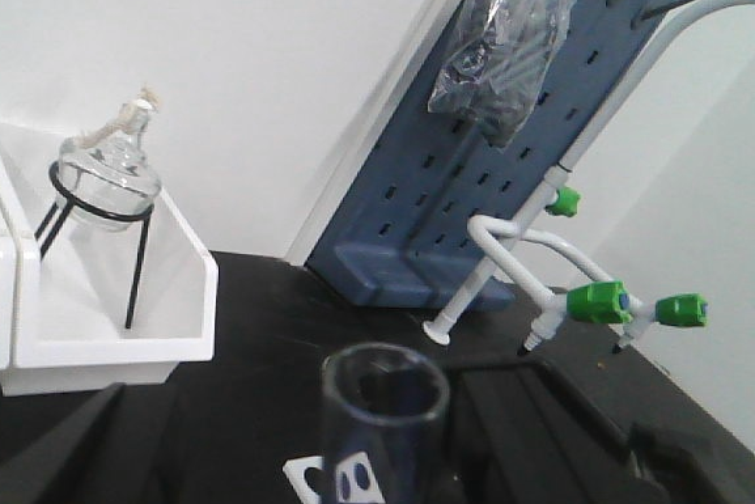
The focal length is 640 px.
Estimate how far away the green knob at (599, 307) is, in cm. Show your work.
Physical size ≈ 4.0 cm
Edge pixels: (599, 282), (599, 322)
Size in the image = 322 - 282 = 40 px
Depth = focal length · physical size / size in the image = 640 · 4.0 / 40 = 64.0 cm
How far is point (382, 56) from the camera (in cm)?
74.8
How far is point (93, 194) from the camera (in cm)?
48.0
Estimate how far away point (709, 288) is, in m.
1.334
